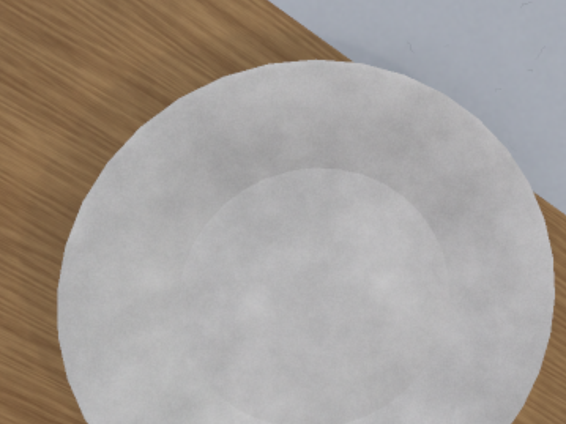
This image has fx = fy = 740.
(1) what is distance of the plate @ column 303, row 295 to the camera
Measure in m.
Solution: approx. 0.37 m
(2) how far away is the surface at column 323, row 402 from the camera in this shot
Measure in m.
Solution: approx. 0.38 m
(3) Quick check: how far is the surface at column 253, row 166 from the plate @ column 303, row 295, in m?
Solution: approx. 0.07 m
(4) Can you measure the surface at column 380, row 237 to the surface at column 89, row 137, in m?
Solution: approx. 0.14 m
